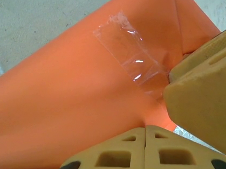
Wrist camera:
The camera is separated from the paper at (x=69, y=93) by 3.2 inches.
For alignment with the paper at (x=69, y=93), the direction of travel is left.
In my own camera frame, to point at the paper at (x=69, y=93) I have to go up.
